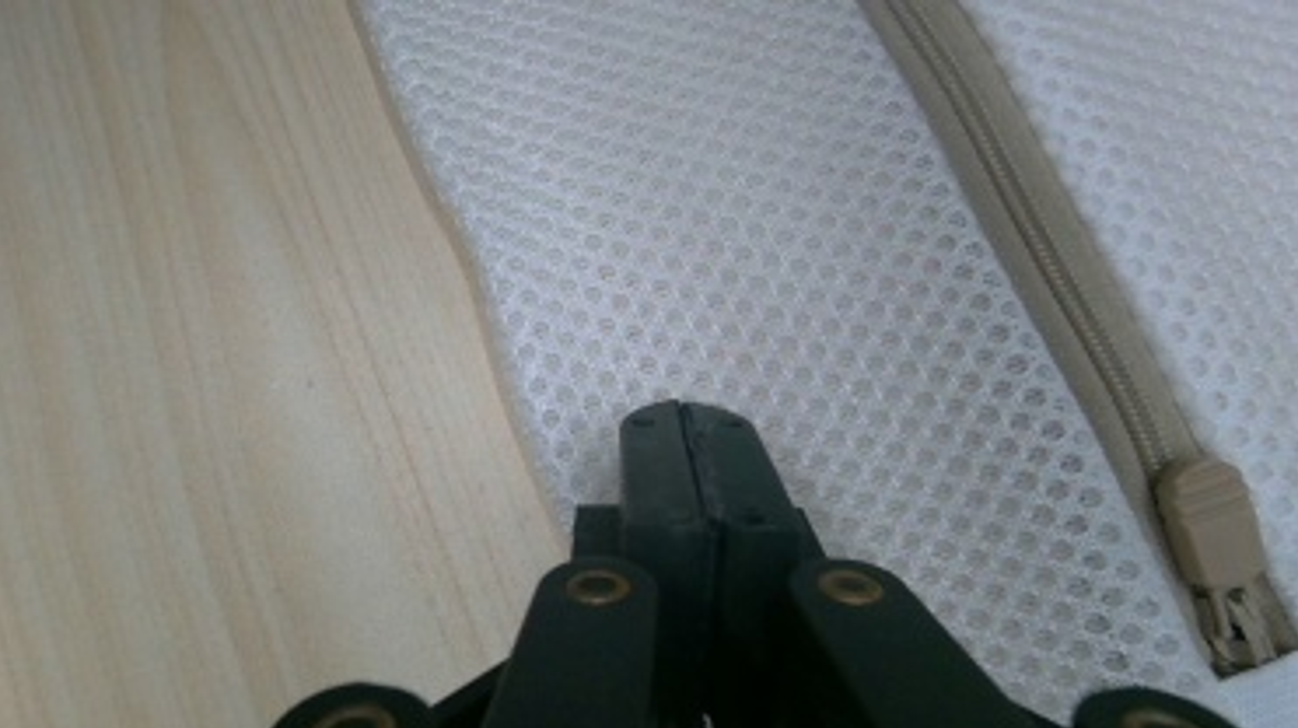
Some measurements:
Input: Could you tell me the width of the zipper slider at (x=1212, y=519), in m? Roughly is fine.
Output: 0.01 m
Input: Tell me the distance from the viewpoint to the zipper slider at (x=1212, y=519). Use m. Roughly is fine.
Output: 0.10 m
